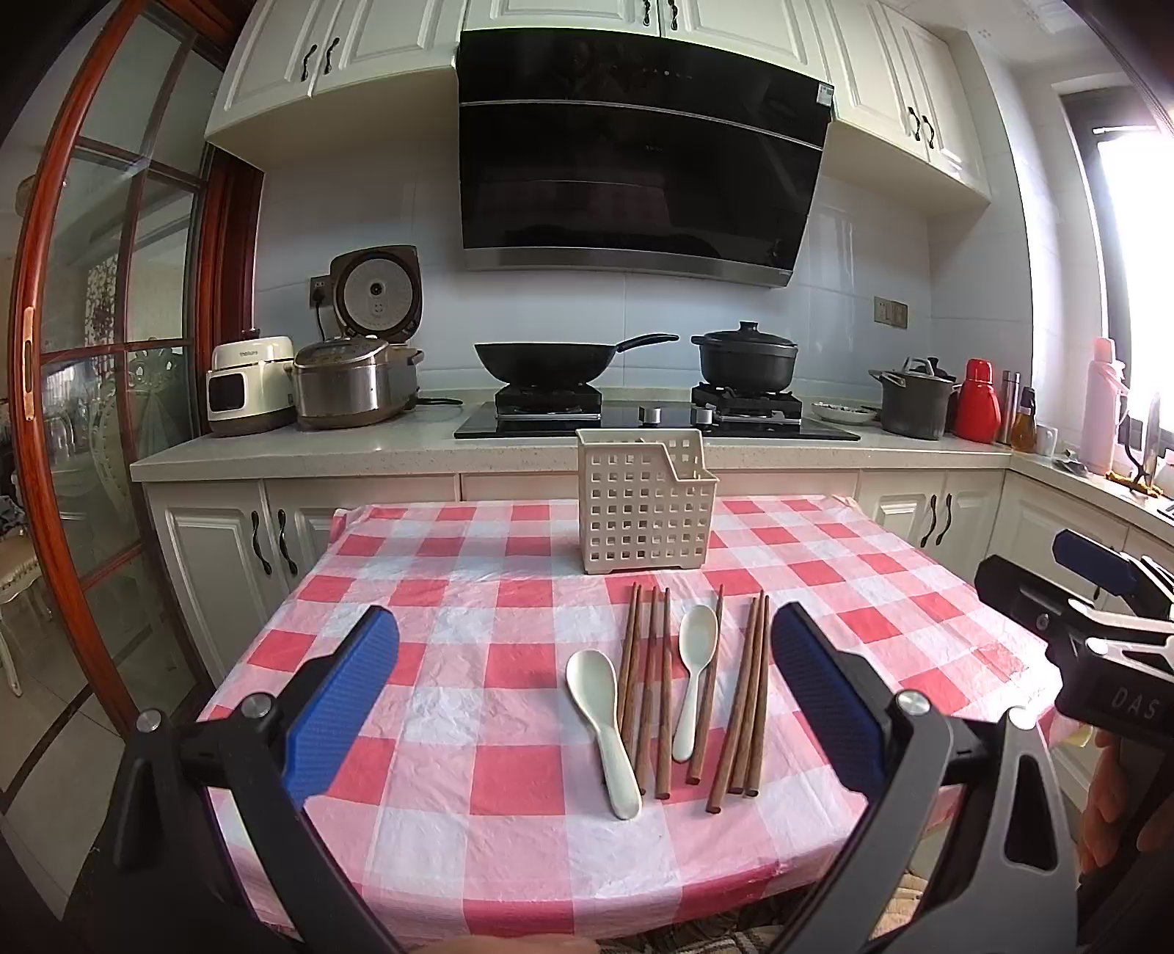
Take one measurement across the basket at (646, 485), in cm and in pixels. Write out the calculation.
Real size ≈ 14.6 cm
Edges: (579, 502), (714, 498)
Size in the image = √((714 - 579)² + (502 - 498)²) = 135 px
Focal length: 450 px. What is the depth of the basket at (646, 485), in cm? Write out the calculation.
Distance = focal length · real size / size in the image = 450 · 14.6 / 135 = 48.7 cm
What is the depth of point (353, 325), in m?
1.06
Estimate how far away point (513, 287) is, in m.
1.15
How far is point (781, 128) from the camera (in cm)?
78.3
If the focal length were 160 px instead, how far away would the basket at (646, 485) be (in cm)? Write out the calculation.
Distance = focal length · real size / size in the image = 160 · 14.6 / 135 = 17.3 cm
